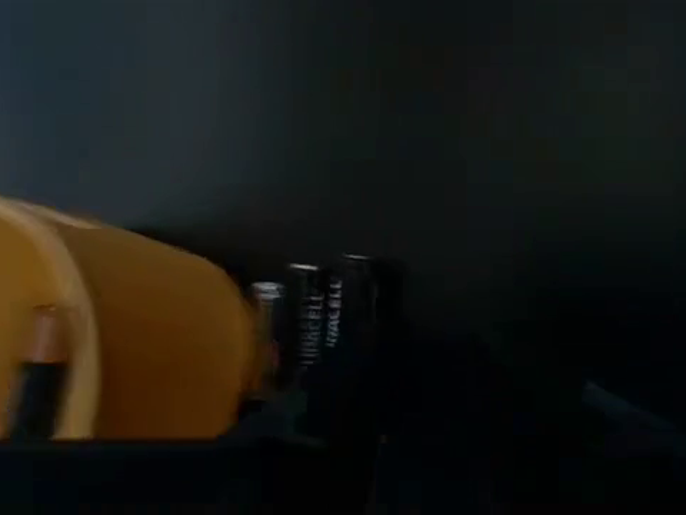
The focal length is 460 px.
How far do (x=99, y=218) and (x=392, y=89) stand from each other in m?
0.116

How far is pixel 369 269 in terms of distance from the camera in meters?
0.124

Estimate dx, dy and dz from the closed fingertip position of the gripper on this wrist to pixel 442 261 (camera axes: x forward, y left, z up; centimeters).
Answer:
(0.8, -0.7, 1.9)

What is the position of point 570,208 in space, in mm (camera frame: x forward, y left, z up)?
(103, -53, 11)

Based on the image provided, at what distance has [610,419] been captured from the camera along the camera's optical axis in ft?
0.193

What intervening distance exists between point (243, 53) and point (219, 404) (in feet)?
0.340

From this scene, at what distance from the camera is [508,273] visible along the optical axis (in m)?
0.109

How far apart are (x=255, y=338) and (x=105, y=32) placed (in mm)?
127

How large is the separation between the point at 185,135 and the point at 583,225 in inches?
4.87

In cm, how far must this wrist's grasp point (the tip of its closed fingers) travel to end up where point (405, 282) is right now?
1.9

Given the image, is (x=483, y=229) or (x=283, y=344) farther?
(x=283, y=344)

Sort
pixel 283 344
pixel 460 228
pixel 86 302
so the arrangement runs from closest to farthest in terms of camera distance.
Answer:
1. pixel 86 302
2. pixel 460 228
3. pixel 283 344

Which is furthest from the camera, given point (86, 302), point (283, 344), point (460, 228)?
point (283, 344)

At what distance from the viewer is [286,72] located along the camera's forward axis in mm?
139

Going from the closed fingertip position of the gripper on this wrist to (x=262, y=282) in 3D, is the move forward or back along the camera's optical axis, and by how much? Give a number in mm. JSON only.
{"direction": "forward", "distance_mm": 32}

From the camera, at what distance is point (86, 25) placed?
0.586 feet

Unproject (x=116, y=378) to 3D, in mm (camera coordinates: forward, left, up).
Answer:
(96, 45, -24)

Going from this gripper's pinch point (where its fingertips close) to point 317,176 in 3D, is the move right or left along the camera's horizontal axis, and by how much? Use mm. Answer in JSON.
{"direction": "left", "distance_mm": 26}

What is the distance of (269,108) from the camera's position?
141mm

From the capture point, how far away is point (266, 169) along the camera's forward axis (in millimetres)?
141

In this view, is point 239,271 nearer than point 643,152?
No

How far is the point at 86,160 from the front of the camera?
17.6 cm

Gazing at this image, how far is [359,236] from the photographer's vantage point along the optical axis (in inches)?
4.99

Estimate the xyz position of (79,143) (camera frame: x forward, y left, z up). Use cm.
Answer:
(17.8, 9.7, 4.2)

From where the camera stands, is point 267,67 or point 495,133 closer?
point 495,133

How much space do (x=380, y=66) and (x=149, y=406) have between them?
10.1 centimetres

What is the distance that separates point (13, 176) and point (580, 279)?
0.211 meters
